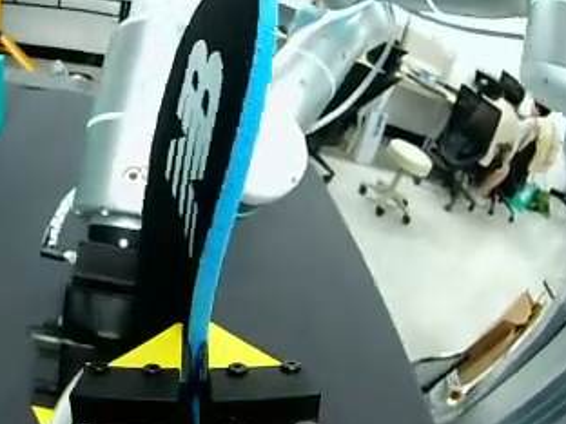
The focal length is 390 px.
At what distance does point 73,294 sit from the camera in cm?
21.7

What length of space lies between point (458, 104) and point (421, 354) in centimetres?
203.5

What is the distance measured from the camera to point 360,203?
2557 millimetres

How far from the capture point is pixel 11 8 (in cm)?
209.8

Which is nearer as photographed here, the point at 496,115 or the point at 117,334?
the point at 117,334

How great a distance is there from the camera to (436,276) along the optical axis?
7.280 feet

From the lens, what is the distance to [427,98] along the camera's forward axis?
3657 millimetres

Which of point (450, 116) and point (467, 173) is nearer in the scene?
point (450, 116)

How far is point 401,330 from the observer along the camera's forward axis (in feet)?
5.68

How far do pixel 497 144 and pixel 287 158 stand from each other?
10.459 ft

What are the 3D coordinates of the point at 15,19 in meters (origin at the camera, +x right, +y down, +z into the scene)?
(-2.021, -1.514, 2.168)

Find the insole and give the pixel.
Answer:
[204, 153]

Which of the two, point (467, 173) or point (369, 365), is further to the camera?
point (467, 173)

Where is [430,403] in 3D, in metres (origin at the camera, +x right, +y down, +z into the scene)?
(0.472, 0.571, 0.999)

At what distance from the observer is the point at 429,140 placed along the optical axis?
3.92m

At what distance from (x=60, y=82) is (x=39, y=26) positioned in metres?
2.33

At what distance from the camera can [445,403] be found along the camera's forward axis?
0.97 metres

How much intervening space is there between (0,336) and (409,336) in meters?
1.74
